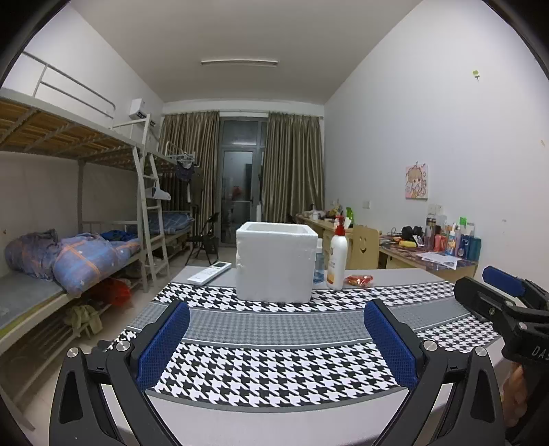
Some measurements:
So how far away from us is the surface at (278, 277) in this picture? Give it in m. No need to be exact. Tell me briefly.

I'd say 0.5 meters.

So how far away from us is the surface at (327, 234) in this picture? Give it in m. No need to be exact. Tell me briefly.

2.2 meters.

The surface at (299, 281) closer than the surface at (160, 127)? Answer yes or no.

Yes

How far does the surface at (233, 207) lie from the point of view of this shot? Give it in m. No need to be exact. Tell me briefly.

4.1 meters or so.

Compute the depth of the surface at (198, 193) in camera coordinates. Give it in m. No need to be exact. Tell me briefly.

Looks like 3.6 meters.

